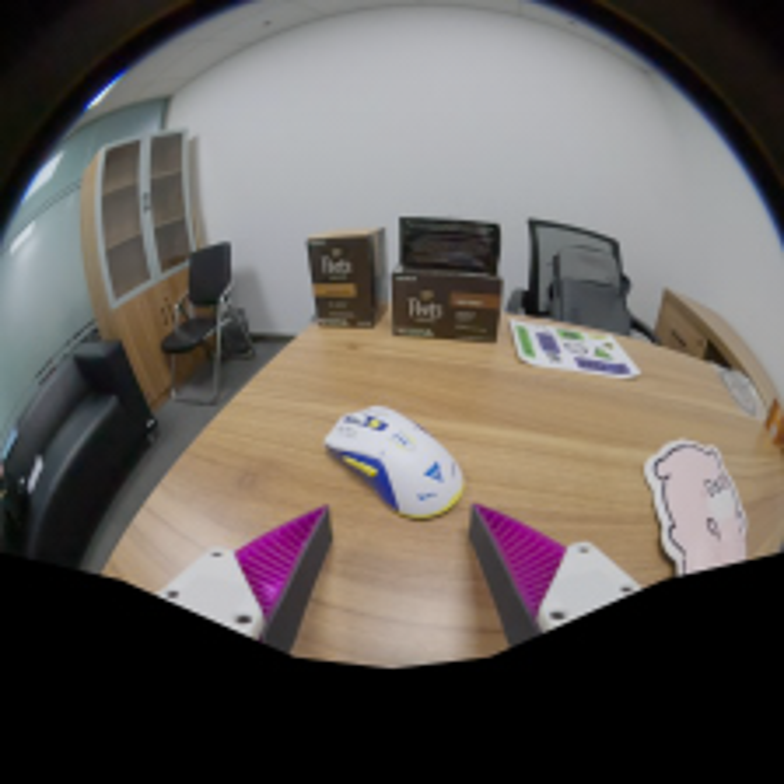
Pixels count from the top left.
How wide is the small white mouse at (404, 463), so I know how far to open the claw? 5.6 centimeters
